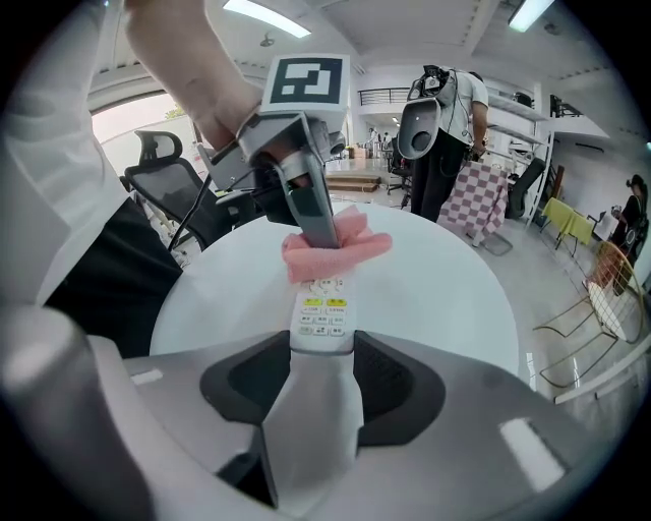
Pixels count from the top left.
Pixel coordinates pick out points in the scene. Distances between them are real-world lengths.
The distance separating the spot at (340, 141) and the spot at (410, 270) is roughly seven inches.
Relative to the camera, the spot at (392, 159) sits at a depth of one hundred two inches.
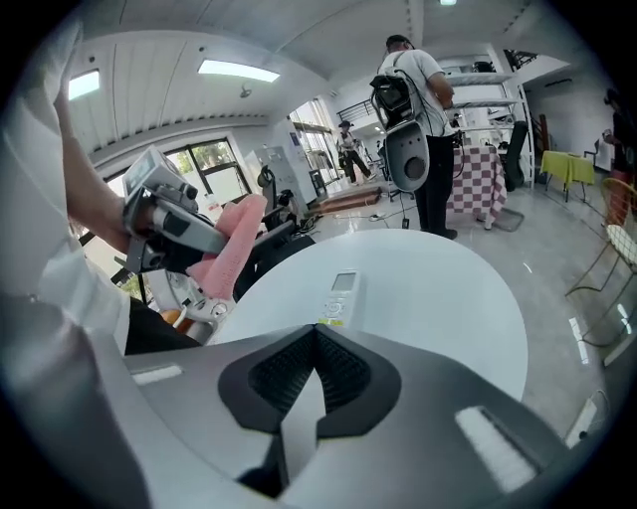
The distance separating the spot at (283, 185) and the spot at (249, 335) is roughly one hundred thirty-eight inches.
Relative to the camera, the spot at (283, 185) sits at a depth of one hundred twenty-eight inches.
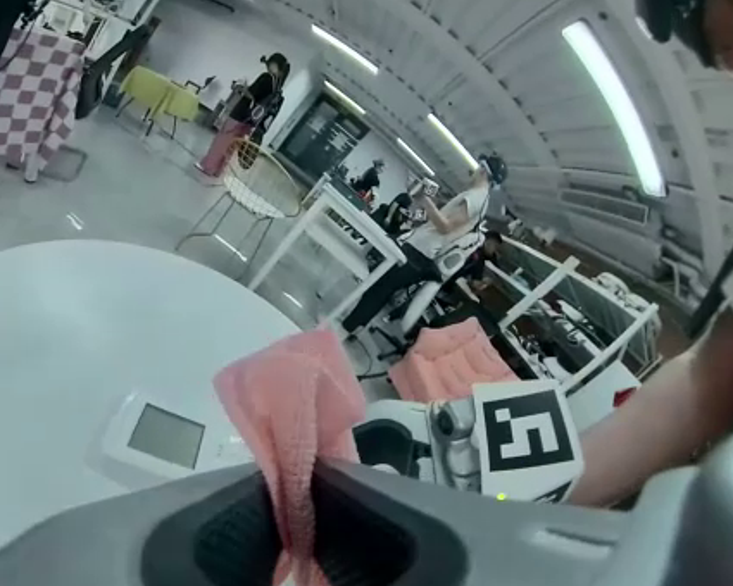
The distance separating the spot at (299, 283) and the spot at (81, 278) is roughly eighty-three inches.
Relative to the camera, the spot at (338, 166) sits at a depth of one hundred eighty-five inches.
